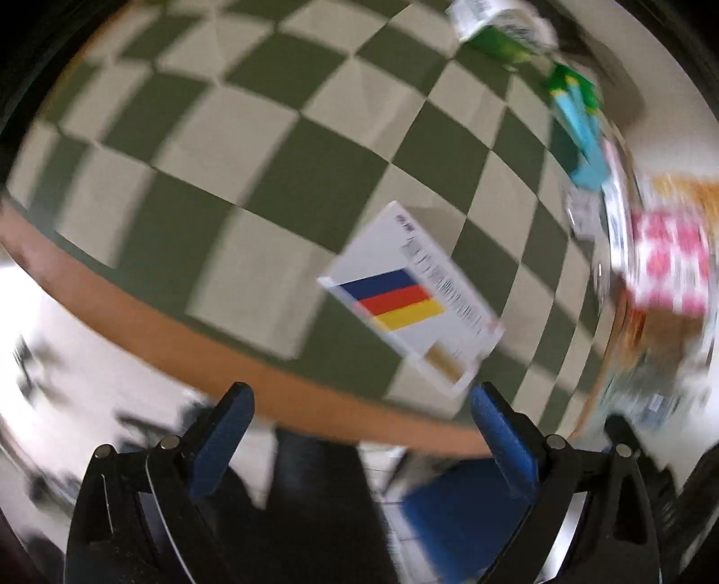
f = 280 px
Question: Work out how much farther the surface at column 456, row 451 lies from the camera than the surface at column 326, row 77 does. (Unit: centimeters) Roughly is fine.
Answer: roughly 6 cm

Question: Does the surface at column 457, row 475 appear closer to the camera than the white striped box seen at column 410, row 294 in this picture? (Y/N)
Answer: N

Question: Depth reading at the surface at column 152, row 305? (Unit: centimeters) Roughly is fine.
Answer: roughly 13 cm

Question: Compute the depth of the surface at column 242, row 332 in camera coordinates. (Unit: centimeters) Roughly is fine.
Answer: roughly 14 cm

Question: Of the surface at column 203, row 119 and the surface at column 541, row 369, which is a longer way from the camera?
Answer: the surface at column 541, row 369

